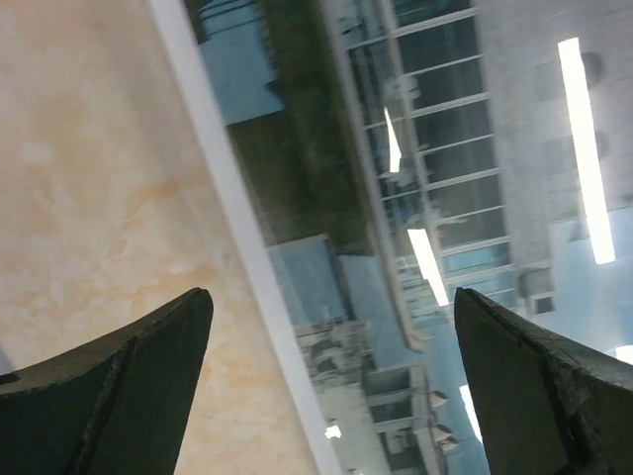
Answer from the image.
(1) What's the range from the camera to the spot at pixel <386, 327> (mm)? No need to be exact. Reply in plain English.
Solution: The camera is separated from the spot at pixel <386, 327> by 241 mm.
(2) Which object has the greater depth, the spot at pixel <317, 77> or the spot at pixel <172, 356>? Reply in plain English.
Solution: Comparing the spot at pixel <172, 356> and the spot at pixel <317, 77>, the more distant object is the spot at pixel <317, 77>.
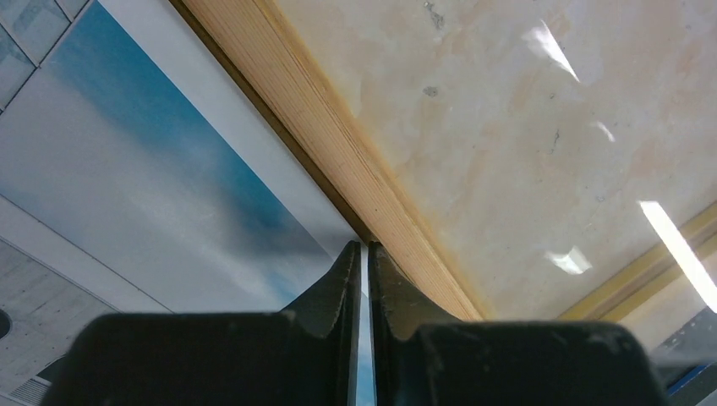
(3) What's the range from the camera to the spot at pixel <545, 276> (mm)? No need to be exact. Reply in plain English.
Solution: The camera is separated from the spot at pixel <545, 276> by 204 mm.
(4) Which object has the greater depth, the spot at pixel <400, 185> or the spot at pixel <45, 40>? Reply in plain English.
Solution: Comparing the spot at pixel <45, 40> and the spot at pixel <400, 185>, the more distant object is the spot at pixel <400, 185>.
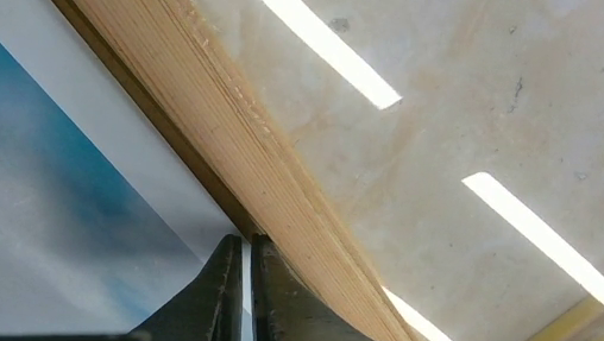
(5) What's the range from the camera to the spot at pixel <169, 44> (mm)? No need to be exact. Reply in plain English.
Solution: The camera is separated from the spot at pixel <169, 44> by 120 mm.
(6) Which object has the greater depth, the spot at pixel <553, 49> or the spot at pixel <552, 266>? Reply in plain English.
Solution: Comparing the spot at pixel <552, 266> and the spot at pixel <553, 49>, the more distant object is the spot at pixel <552, 266>.
